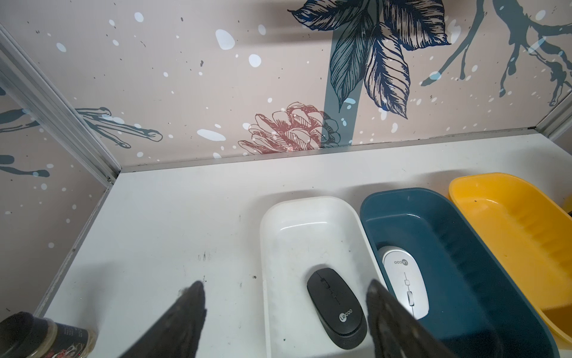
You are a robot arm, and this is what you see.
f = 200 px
What planar nudge makes the fingers point straight at the black mouse?
7.4 cm right, then 19.1 cm down
How far should you strafe to line up with the white tray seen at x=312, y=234?
5.4 cm right
how far do the fingers have to go forward to get to the black mouse
11.3 cm
find the forward offset of the white tray from the fingertips along the tool axis
22.8 cm
